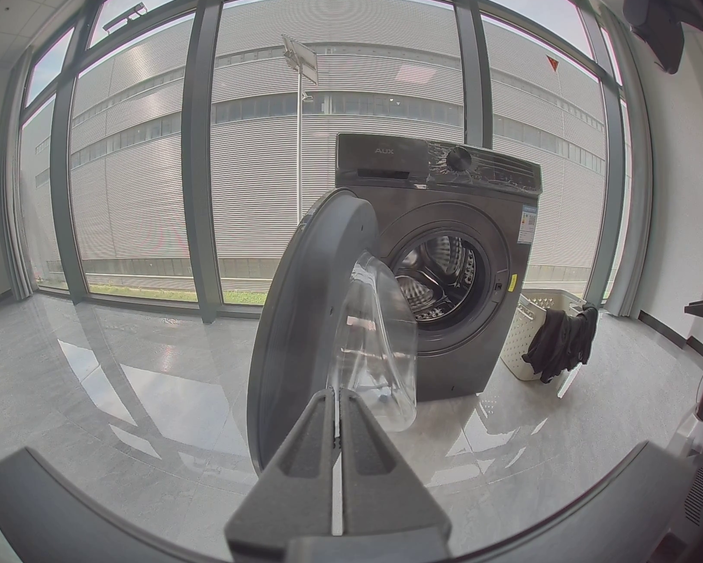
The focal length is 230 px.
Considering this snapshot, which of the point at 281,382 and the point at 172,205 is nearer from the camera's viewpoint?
the point at 281,382

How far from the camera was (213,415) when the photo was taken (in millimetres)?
620

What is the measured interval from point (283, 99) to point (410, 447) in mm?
1544

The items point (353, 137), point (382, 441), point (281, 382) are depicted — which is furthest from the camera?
point (353, 137)

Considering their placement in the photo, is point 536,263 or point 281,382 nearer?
point 281,382

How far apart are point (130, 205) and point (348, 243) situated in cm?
165.4

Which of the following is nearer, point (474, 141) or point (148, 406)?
point (148, 406)

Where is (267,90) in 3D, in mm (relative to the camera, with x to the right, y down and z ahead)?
(-411, -976, 869)

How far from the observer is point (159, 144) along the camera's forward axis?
2.914 feet

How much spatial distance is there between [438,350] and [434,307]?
0.140m

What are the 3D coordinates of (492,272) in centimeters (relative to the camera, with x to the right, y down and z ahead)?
(40.2, -2.3, 58.9)

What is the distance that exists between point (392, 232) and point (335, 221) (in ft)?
1.164

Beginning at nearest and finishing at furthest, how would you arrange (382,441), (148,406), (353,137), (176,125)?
(382,441), (353,137), (148,406), (176,125)

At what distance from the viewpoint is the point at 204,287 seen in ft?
3.508

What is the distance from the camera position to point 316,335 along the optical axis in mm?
167

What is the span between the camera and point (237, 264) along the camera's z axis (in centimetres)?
119.1

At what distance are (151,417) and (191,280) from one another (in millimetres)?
883

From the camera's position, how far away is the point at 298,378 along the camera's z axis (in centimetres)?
15.7

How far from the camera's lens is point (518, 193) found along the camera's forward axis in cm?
50.0

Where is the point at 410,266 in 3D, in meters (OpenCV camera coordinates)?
(0.190, -0.046, 0.716)

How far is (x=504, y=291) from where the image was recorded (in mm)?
609

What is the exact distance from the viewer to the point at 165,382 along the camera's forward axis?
692mm

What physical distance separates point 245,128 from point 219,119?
0.553ft
